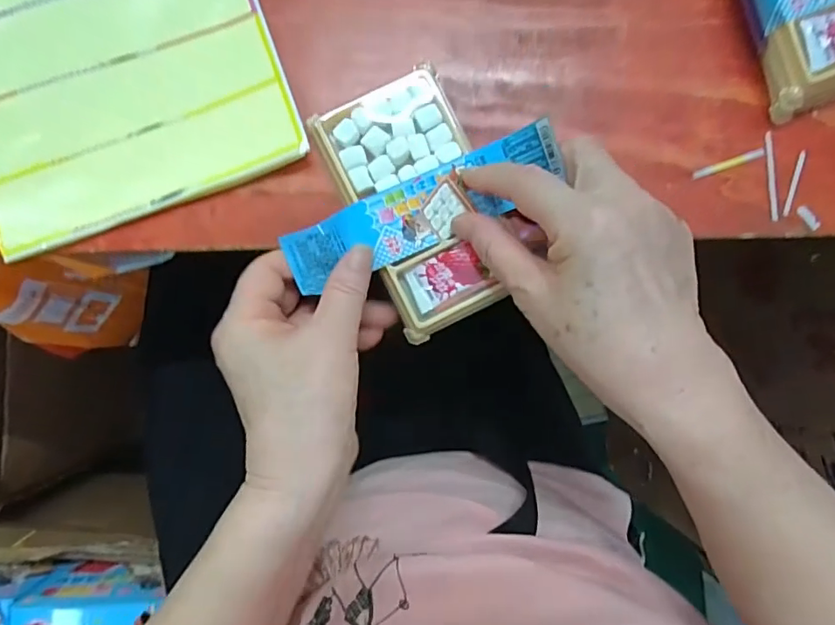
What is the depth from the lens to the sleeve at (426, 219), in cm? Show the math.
Opposite edges: (291, 272), (560, 149)
Real span across the line of sight ≈ 15.6 cm
Span in the image = √((560 - 291)² + (272 - 149)²) = 296 px
Focal length ≈ 520 px
Depth = focal length × real span / span in the image = 520 × 15.6 / 296 = 27.4 cm
